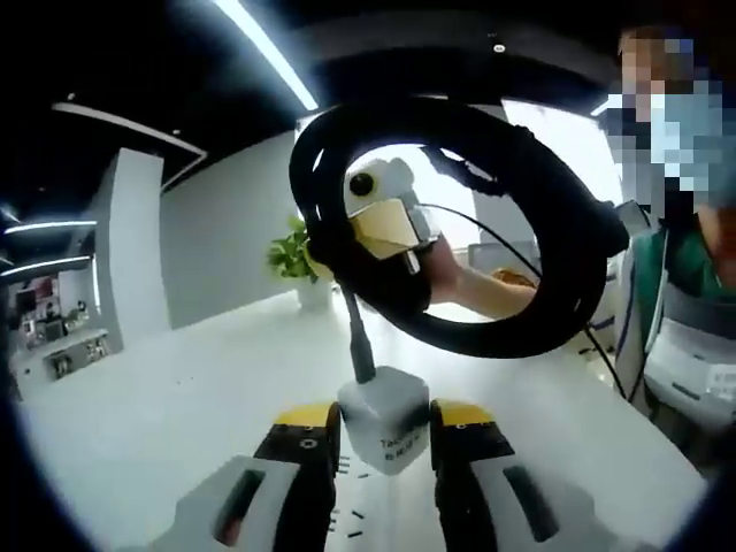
Query: Which one's nearer, the spot at pixel (415,473) or the spot at pixel (248,192)?
Result: the spot at pixel (415,473)
Query: whats closer to the camera the spot at pixel (285,214) or the white charger located at (384,419)
Result: the white charger located at (384,419)
Query: In terms of distance from the camera, does the spot at pixel (317,106) exceed the spot at pixel (466,385)? Return a boolean.
Result: true
Query: Distance, the spot at pixel (347,480) to the white charger located at (384,419)? [cm]
Result: 10.8 centimetres
Query: Is the spot at pixel (199,184) or is the spot at pixel (347,480) the farther one from the camera?
Result: the spot at pixel (199,184)
